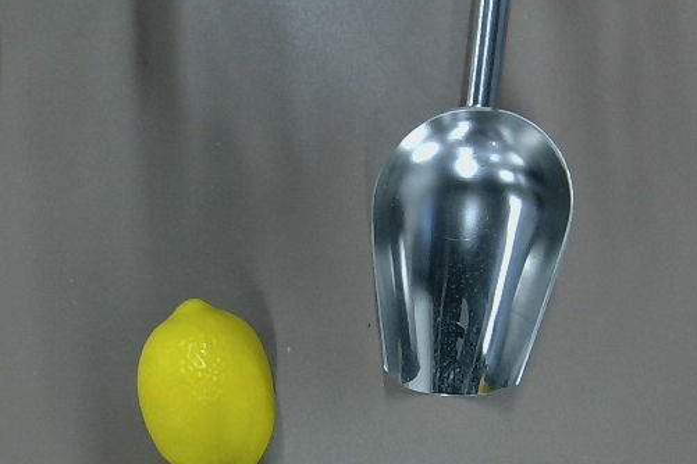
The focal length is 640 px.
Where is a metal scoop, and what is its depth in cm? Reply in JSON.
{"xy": [472, 200], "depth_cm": 31.7}
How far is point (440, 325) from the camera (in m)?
0.330
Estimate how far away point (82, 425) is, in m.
0.354
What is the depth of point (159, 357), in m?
0.300
